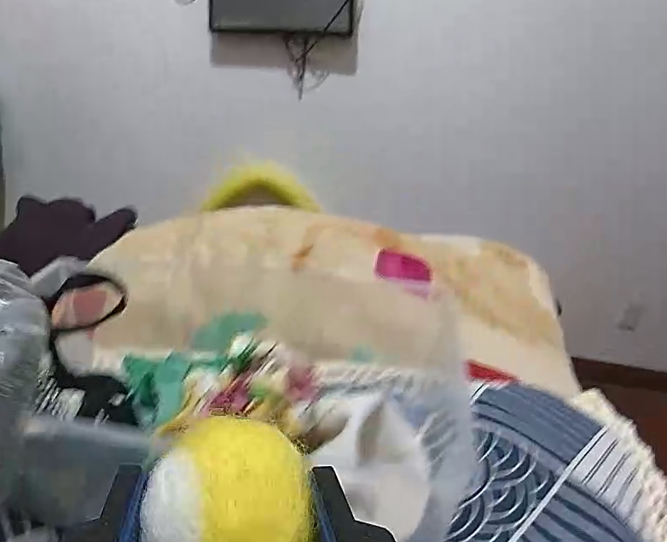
* **pixel of the yellow-and-white felt ball:** (228, 521)
* **depth of the point at (600, 132):** 143 centimeters
* **distance from camera to the point at (660, 482):** 25 centimeters
